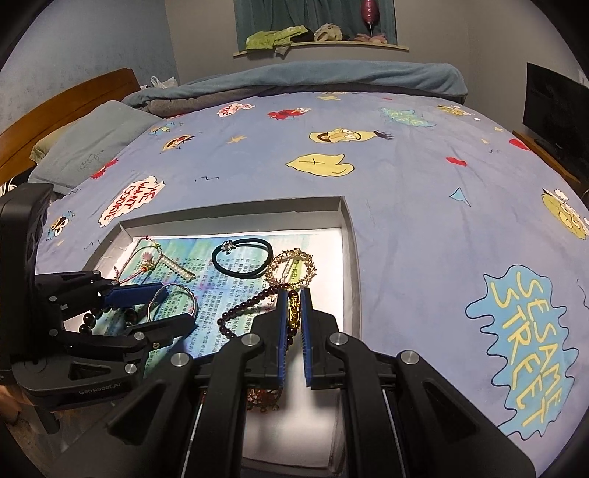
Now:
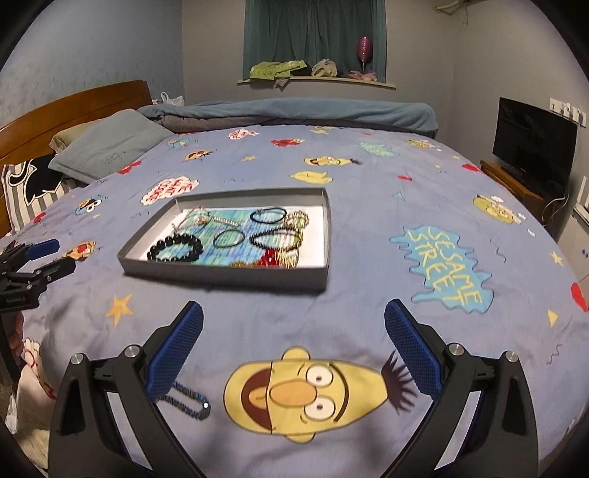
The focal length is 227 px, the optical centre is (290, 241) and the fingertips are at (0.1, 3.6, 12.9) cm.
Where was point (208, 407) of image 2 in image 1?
out of view
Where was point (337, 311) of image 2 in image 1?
out of view
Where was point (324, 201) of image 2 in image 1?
[343, 221]
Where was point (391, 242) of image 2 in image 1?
[469, 318]
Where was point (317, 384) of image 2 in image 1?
out of view
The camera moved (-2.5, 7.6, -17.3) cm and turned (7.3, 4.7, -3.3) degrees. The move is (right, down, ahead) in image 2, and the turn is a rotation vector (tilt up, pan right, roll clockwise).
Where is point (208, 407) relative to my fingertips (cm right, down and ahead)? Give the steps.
In image 1: out of view, so can't triangulate
Depth by eye ~ 14.7 cm
Right of the camera ~ -7.1 cm
Down from the camera ~ 14.3 cm
Offset = (right, down, depth) - fingertips = (-7.1, 14.3, 14.7) - (0.1, 3.6, 12.9) = (-7.2, 10.7, 1.8) cm
Between the fingers? no
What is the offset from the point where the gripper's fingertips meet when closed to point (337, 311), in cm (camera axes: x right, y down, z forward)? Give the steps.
In image 1: out of view, so can't triangulate
Depth by eye ~ 20.6 cm
Right of the camera ~ 4.4 cm
Down from the camera ~ 6.7 cm
Offset = (right, down, depth) - fingertips = (4.4, 6.7, 20.6) - (0.1, 3.6, 12.9) = (4.3, 3.1, 7.7) cm
Between the fingers? no
